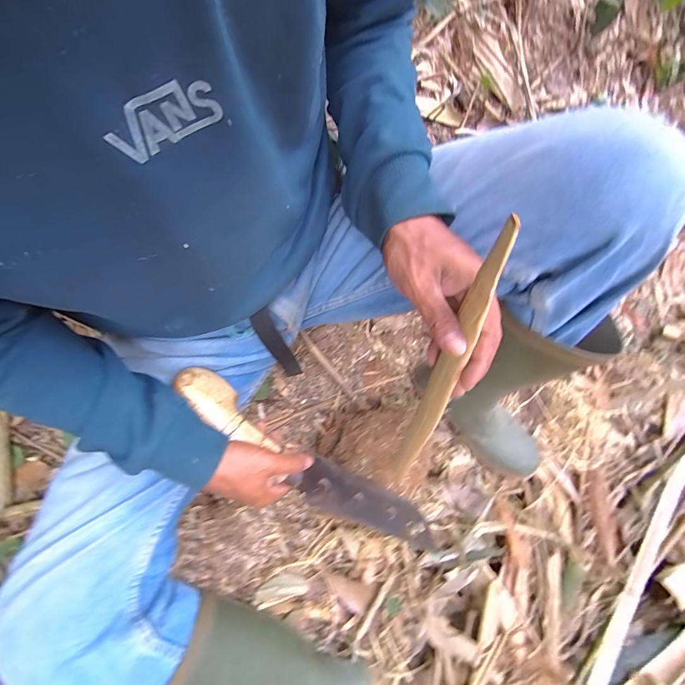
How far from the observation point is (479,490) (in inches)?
23.40

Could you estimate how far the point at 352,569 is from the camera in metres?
0.553

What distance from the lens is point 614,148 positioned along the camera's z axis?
0.737ft

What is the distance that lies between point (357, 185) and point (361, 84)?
0.082 metres

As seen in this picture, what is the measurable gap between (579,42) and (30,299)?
1.212 m

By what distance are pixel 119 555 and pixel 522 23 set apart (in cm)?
123.0

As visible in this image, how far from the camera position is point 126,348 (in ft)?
1.324

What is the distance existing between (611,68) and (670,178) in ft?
3.386

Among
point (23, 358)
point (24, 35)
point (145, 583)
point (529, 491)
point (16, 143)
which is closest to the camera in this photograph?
point (24, 35)

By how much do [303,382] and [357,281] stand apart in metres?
0.244

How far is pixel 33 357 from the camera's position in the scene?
28.5cm

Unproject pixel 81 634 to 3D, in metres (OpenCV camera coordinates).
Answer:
(-0.255, 0.286, 0.350)

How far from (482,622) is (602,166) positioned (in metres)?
0.621

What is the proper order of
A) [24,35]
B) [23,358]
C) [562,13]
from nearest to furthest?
1. [24,35]
2. [23,358]
3. [562,13]

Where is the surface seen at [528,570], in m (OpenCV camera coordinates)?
(0.315, 0.385, 0.606)

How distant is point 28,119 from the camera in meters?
0.154

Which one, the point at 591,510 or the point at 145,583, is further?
the point at 591,510

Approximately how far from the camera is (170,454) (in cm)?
31.7

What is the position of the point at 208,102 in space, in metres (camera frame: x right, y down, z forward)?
(-0.069, -0.124, 0.185)

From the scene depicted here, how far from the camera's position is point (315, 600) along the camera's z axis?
1.796 ft

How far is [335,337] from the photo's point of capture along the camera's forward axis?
0.603 metres

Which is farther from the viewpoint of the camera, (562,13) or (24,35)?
(562,13)

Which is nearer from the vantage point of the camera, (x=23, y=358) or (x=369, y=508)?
(x=23, y=358)
